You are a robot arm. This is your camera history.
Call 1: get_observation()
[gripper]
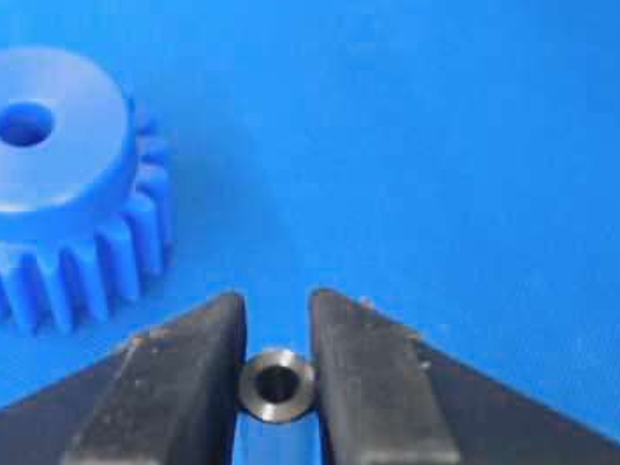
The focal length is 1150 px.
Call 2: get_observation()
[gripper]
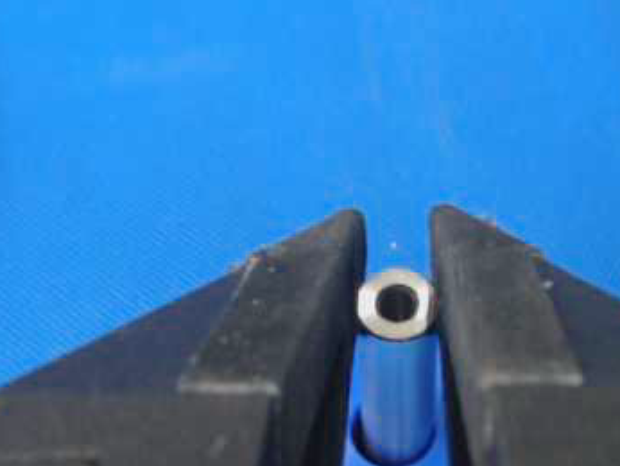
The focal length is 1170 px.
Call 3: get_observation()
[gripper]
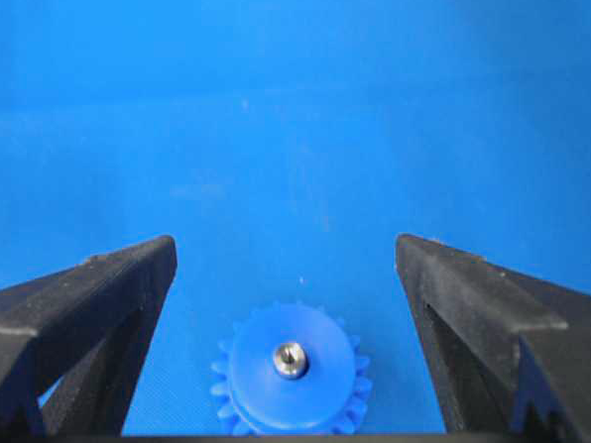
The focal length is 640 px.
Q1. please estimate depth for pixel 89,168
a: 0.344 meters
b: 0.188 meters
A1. a

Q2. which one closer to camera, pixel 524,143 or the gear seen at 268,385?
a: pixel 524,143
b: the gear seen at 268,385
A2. b

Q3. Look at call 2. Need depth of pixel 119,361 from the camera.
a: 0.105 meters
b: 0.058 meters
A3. a

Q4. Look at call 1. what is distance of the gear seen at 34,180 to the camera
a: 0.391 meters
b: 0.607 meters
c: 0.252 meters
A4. c

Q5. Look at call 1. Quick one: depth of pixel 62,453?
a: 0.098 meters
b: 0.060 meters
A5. a

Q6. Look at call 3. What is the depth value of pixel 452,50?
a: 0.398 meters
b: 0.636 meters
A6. a

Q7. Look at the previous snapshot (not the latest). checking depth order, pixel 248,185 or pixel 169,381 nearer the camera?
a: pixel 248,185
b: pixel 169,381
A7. b

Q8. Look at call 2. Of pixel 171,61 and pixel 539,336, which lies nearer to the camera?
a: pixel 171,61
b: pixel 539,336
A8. b

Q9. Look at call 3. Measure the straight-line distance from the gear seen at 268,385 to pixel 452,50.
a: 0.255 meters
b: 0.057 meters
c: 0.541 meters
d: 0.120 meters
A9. a

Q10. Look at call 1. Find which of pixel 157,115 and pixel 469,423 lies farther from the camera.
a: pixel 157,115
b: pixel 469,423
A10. a

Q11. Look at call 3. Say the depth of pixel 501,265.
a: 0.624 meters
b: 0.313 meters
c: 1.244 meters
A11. b

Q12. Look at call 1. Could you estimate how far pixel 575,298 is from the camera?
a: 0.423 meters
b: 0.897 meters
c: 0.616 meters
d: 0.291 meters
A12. d

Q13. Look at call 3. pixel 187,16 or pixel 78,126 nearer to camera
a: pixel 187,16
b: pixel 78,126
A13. b

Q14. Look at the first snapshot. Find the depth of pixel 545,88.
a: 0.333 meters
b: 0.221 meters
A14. a

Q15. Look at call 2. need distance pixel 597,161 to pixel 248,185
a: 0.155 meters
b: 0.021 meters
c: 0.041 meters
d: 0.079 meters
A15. d

